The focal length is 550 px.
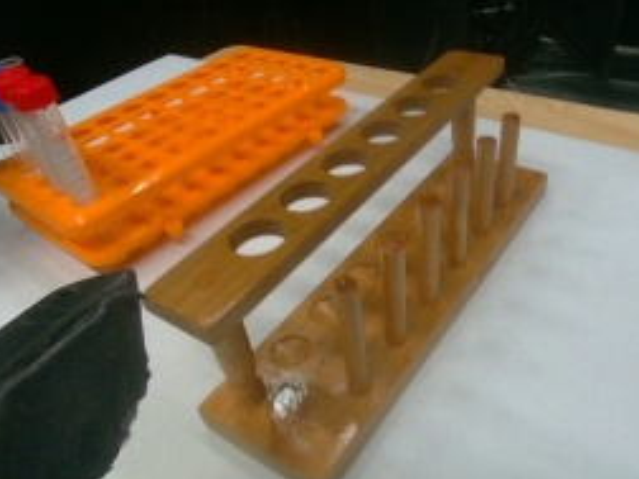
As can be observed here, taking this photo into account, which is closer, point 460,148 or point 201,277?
point 201,277

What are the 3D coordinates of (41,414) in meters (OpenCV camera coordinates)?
(-0.032, 0.020, 0.065)

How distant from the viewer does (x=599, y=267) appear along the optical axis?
0.288m

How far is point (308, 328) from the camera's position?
265 millimetres

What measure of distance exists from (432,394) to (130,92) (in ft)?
1.584

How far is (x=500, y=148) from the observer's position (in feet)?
0.961

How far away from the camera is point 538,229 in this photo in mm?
321

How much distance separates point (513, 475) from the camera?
0.207 meters

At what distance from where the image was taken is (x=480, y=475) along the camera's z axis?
8.25 inches

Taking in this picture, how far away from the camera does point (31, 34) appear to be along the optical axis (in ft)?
3.560

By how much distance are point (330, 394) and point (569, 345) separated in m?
0.115

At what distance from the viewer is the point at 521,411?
228 mm

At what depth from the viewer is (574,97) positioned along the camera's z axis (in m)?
1.791

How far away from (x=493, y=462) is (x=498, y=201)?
0.155 meters

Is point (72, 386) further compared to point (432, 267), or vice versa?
point (432, 267)

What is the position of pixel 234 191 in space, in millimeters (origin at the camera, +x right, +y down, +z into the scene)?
(-60, -34, 401)

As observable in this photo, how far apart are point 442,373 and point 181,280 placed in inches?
5.03

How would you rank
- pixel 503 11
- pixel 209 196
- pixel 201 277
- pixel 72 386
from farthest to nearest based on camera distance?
pixel 503 11 > pixel 209 196 > pixel 201 277 > pixel 72 386

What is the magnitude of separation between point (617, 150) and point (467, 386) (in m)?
0.234

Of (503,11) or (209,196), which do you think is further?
(503,11)

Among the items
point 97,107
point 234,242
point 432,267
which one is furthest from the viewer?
point 97,107

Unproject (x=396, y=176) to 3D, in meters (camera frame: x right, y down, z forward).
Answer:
(0.055, -0.044, 0.389)

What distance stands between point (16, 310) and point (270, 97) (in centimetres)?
22.2
